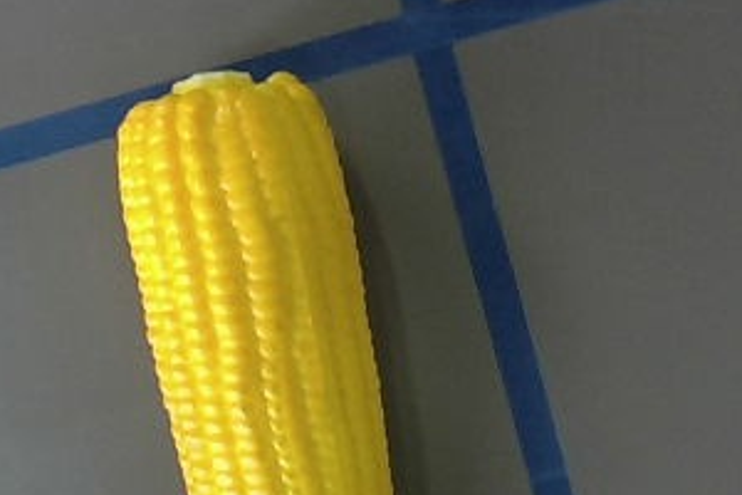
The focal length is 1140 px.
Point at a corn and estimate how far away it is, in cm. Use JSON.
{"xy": [275, 434], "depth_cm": 24.6}
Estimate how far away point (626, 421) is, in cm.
29.2
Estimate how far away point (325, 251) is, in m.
0.25
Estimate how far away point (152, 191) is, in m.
0.25
